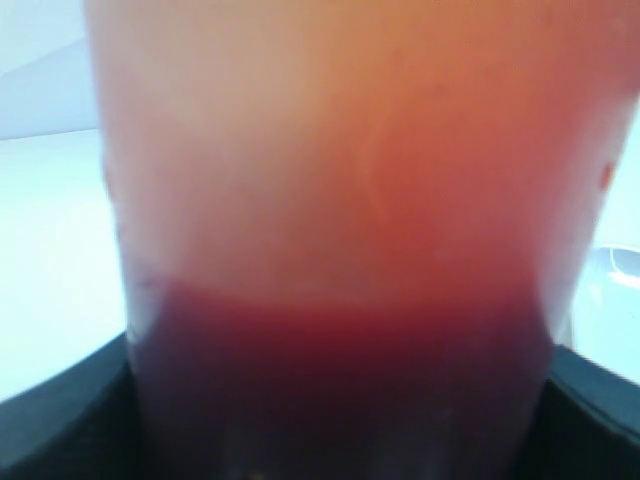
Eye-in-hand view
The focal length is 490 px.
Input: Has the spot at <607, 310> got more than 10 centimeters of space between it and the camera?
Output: yes
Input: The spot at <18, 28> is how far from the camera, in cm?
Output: 30.8 centimeters
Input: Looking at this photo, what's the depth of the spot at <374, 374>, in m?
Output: 0.062 meters
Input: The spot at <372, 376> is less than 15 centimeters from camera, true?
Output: yes
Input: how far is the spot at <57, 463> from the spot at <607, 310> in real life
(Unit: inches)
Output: 9.2 inches
